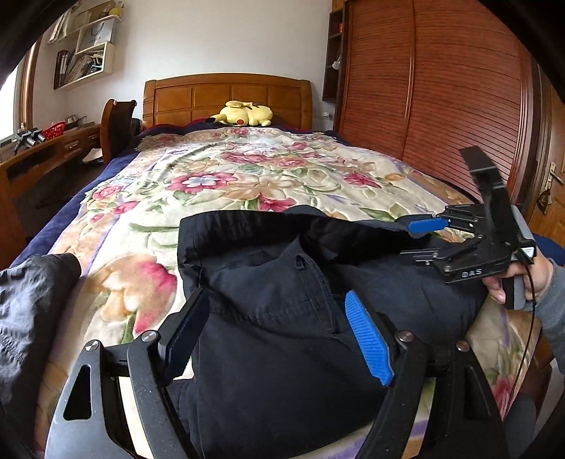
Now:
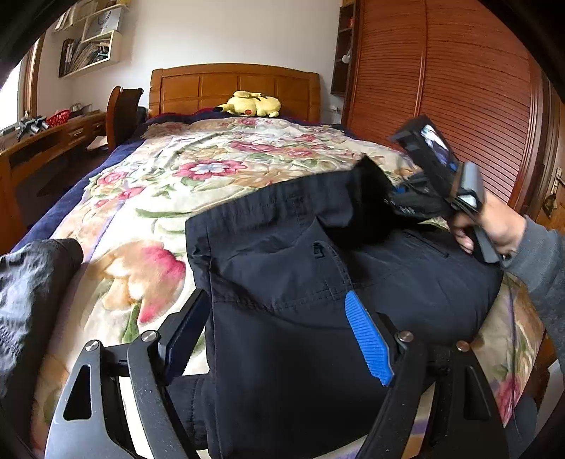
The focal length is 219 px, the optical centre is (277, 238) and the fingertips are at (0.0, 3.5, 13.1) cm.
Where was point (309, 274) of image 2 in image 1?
[292, 285]
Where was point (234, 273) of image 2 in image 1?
[222, 285]
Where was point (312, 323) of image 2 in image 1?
[291, 334]
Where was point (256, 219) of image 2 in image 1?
[244, 233]
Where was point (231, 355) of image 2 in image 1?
[215, 361]
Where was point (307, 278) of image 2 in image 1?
[290, 290]
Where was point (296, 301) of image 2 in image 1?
[278, 312]
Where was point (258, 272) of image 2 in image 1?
[244, 284]
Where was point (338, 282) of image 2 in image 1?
[319, 294]
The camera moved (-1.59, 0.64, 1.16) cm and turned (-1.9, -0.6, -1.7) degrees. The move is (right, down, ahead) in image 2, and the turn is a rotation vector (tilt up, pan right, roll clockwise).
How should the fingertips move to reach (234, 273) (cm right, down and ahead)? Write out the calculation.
Match in image 1: (222, 285)
Lens distortion: too large to triangulate
Depth by eye ≈ 19.8 cm
Right of the camera ≈ -4.0 cm
Down from the camera ≈ 3.3 cm
From the fingertips = (right, down, depth) - fingertips = (-4.0, 3.3, 19.8) - (0.0, 3.5, 13.1) = (-4.0, -0.2, 6.7) cm
Would closing now pinch that exact spot? no
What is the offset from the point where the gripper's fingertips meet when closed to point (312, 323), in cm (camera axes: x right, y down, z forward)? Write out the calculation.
Match in image 1: (291, 334)
Lens distortion: small
Corrected for the turn = (291, 334) rotated by (1.9, 0.6, 1.7) degrees = (290, 326)
Parallax in x = 290 - 312 = -22 px
Pixels from centre = 290 - 277 = 13 px
Depth = (focal length · move right - pixels from centre · move ahead) / parallax = (219 · (-1.59) - 13 · 1.16) / (-22) = (-348.21 - 15.08) / (-22) = -363.29 / (-22) = 16.5 cm
Right of the camera ≈ 2.8 cm
Down from the camera ≈ 6.9 cm
From the fingertips = (right, down, depth) - fingertips = (2.8, 6.9, 16.5) - (0.0, 3.5, 13.1) = (2.8, 3.4, 3.4) cm
Would closing now pinch that exact spot? no
